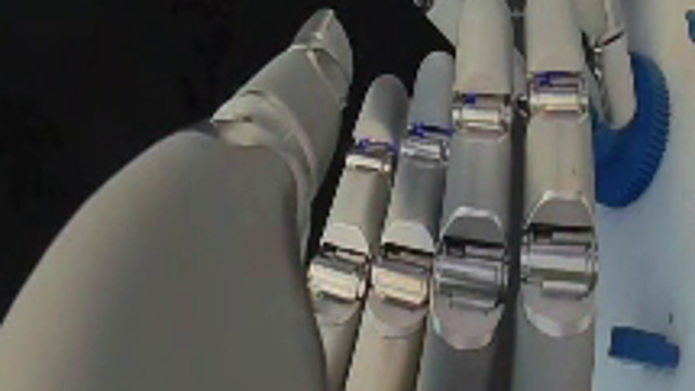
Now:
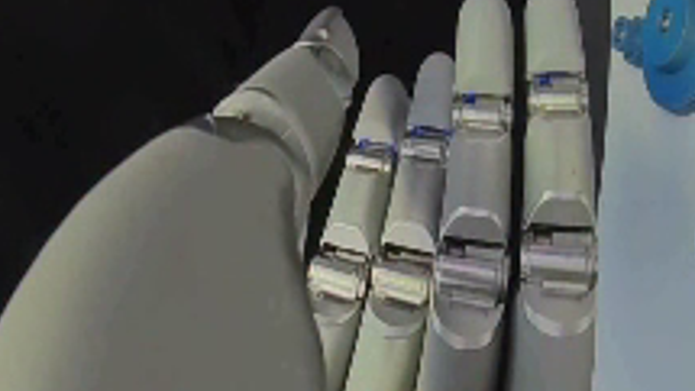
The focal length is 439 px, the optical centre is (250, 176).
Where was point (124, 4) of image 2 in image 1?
[90, 41]
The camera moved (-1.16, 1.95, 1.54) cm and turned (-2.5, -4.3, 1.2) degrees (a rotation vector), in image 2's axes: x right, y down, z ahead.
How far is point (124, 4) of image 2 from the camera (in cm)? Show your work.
Match in image 1: (90, 41)
Lens distortion: too large to triangulate
Depth ~ 65.6 cm
